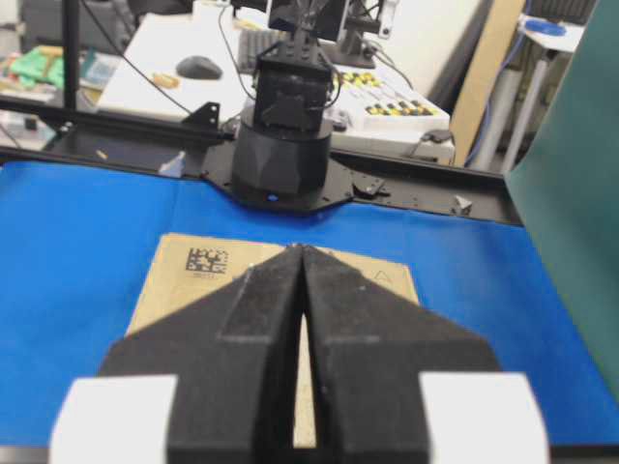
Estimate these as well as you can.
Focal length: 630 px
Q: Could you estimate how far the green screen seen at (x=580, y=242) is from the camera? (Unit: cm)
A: 74.1 centimeters.
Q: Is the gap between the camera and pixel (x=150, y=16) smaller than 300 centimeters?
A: Yep.
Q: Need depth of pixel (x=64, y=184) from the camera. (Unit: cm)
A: 76.4 centimeters.
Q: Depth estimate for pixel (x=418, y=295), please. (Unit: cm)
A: 68.3 centimeters.
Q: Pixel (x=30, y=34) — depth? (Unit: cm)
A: 253.1 centimeters.
